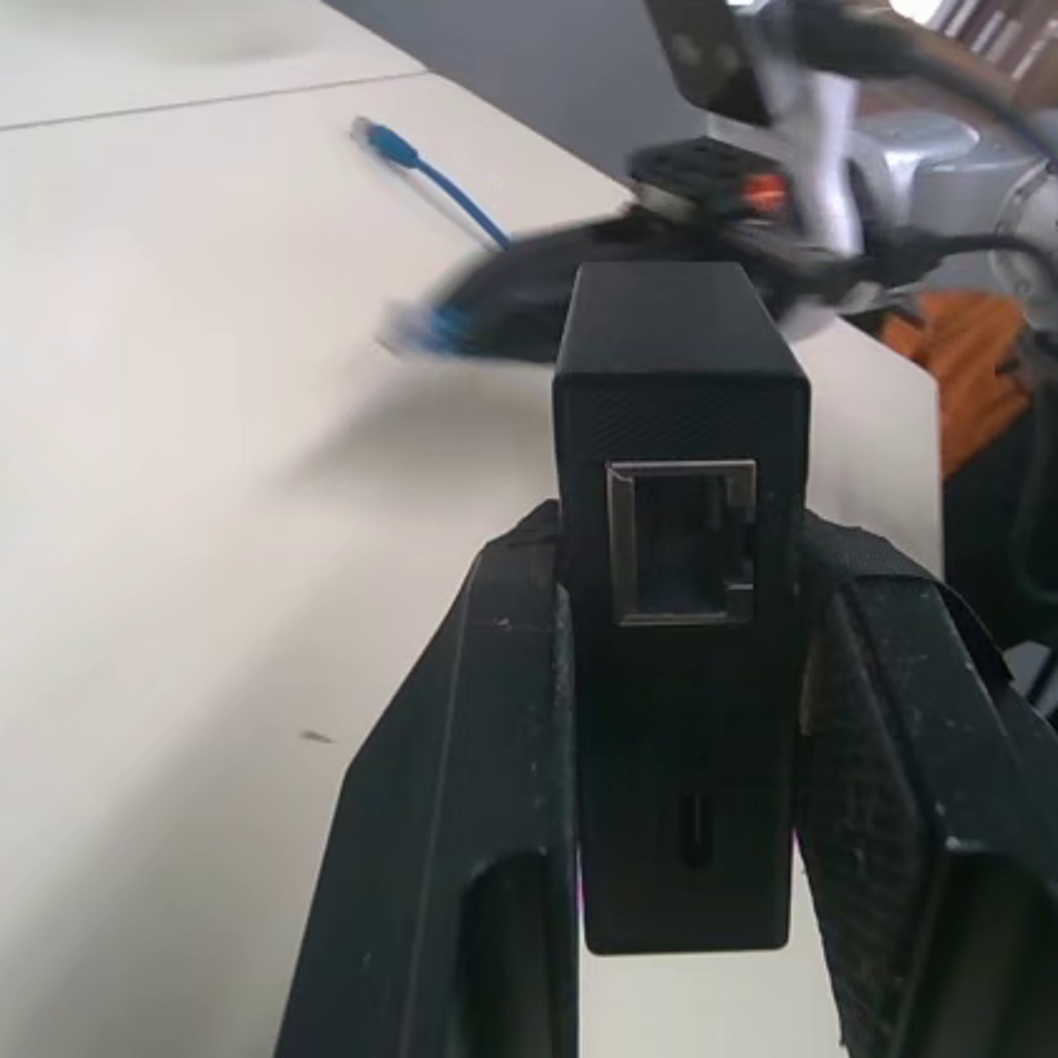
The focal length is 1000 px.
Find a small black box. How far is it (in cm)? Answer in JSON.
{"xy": [683, 608], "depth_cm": 8.1}
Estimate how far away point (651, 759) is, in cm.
8.5
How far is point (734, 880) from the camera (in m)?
0.088
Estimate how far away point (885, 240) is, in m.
0.304
